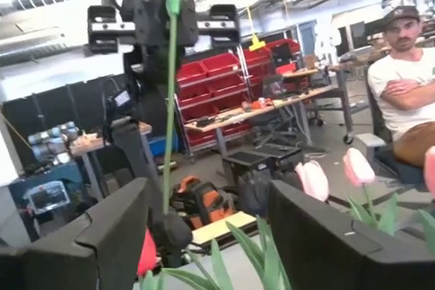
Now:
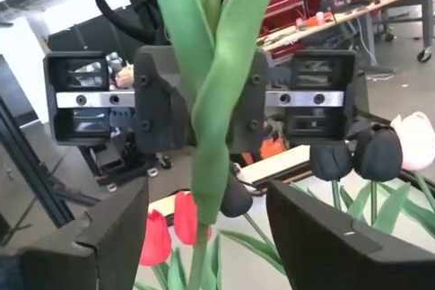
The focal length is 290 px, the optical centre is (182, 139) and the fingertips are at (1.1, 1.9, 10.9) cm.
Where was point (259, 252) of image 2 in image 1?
[199, 287]
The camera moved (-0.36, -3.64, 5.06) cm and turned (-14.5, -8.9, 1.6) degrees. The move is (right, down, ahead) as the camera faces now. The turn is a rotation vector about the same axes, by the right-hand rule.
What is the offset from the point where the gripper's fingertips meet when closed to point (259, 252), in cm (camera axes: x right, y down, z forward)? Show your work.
Match in image 1: (199, 287)
Lens distortion: small
With the camera's turn undone = (199, 287) rotated by (14.5, 8.9, -1.6) degrees = (245, 204)
Disparity in y = 204 − 252 = -48 px
Pixels from centre = 204 − 139 = 65 px
Depth = (focal length × move down − pixels from centre × move ahead) ÷ disparity = (290 × (-3.64) − 65 × 5.06) ÷ (-48) = (-1055.6 − 328.9) ÷ (-48) = -1384.5 ÷ (-48) = 28.8 cm
Right of the camera = (x − centre x) × depth ÷ focal length = (259 − 182) × 28.8 ÷ 290 = 7.6 cm
Down from the camera = (y − centre y) × depth ÷ focal length = (252 − 139) × 28.8 ÷ 290 = 11.2 cm
From the fingertips = (right, down, depth) − fingertips = (7.6, 11.2, 28.8) − (1.1, 1.9, 10.9) = (6.5, 9.3, 17.9) cm
Between the fingers? no
